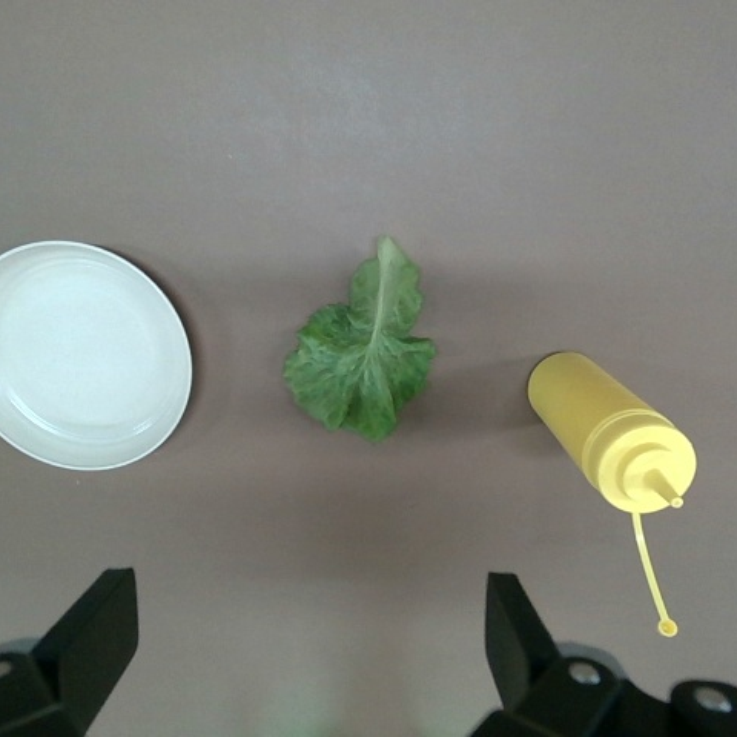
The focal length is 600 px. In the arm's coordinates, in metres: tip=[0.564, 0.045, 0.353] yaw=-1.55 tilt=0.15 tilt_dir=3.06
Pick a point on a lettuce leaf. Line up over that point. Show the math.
Lettuce leaf: pixel (363, 349)
Where the gripper would land: (345, 333)
Error right in the image ≈ 0.014 m
Error up in the image ≈ -0.011 m
Image right, in the arm's axes = (cos(yaw), sin(yaw)) = (cos(-1.55), sin(-1.55)) = (0.021, -1.000)
Image up, in the arm's axes = (-sin(yaw), cos(yaw)) = (1.000, 0.021)
Move = error right × image right + error up × image up = 0.014 × (0.021, -1.000) + (-0.011) × (1.000, 0.021) = (-0.011, -0.014) m
Target = tip + move = (0.564, 0.045) + (-0.011, -0.014) = (0.553, 0.031) m
Length of the move = √((-0.011)² + (-0.014)²) = 0.018 m
Lined up before the move (within 0.02 m)? 0.018 < 0.02, so yes
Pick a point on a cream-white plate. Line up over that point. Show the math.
Cream-white plate: pixel (74, 352)
Where the gripper would land: (345, 333)
Error right in the image ≈ -0.235 m
Error up in the image ≈ -0.014 m
Image right, in the arm's axes = (cos(yaw), sin(yaw)) = (cos(-1.55), sin(-1.55)) = (0.021, -1.000)
Image up, in the arm's axes = (-sin(yaw), cos(yaw)) = (1.000, 0.021)
Move = error right × image right + error up × image up = -0.235 × (0.021, -1.000) + (-0.014) × (1.000, 0.021) = (-0.019, 0.235) m
Target = tip + move = (0.564, 0.045) + (-0.019, 0.235) = (0.545, 0.280) m
Length of the move = √((-0.019)² + 0.235²) = 0.236 m
Lined up before the move (within 0.02 m)? 0.236 ≥ 0.02, so no
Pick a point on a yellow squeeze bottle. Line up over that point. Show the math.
Yellow squeeze bottle: pixel (610, 430)
Where the gripper would land: (345, 333)
Error right in the image ≈ 0.166 m
Error up in the image ≈ -0.033 m
Image right, in the arm's axes = (cos(yaw), sin(yaw)) = (cos(-1.55), sin(-1.55)) = (0.021, -1.000)
Image up, in the arm's axes = (-sin(yaw), cos(yaw)) = (1.000, 0.021)
Move = error right × image right + error up × image up = 0.166 × (0.021, -1.000) + (-0.033) × (1.000, 0.021) = (-0.030, -0.167) m
Target = tip + move = (0.564, 0.045) + (-0.030, -0.167) = (0.534, -0.122) m
Length of the move = √((-0.030)² + (-0.167)²) = 0.170 m
Lined up before the move (within 0.02 m)? 0.170 ≥ 0.02, so no
